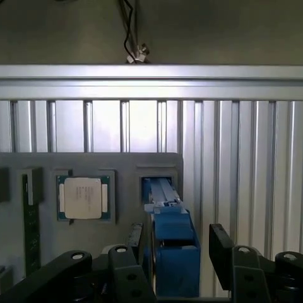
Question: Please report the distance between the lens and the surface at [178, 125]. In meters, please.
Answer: 0.267 m.

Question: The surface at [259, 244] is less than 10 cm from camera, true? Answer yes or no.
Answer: No.

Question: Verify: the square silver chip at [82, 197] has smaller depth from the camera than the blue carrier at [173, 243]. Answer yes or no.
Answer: No.

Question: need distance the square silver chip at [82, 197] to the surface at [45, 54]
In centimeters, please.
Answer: 102.0 cm.

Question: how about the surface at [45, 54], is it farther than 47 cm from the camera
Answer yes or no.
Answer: Yes.

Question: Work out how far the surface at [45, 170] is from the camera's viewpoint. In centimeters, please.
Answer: 26.1 cm.

